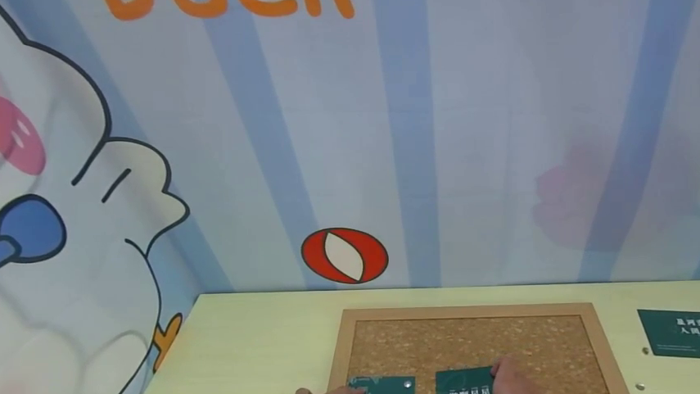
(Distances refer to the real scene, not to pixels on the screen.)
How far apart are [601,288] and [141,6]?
751mm

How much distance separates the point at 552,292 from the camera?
0.650 metres

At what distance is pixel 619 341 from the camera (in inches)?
21.70

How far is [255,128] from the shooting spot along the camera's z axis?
0.574 meters

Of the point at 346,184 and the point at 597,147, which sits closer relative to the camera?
the point at 597,147

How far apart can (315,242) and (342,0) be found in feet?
1.248

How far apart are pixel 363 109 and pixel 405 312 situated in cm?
35.1

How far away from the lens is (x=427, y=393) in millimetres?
533

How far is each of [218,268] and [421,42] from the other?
0.518m

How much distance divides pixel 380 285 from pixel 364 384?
0.209 meters

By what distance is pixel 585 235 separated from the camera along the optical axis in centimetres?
60.4

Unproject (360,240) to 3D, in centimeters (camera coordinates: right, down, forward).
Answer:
(1.8, 7.6, 67.4)

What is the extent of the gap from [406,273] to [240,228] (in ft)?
0.909

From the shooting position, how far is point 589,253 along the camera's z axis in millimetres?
625

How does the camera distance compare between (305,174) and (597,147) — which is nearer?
(597,147)

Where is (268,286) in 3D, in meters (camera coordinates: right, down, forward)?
(-0.143, 0.178, 0.774)

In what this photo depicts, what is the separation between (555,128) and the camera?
0.507m

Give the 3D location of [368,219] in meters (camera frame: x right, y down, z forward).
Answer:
(0.028, 0.038, 0.642)

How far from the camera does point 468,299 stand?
661 millimetres

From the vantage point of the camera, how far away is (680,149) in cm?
49.9

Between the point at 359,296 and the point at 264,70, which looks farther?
the point at 359,296
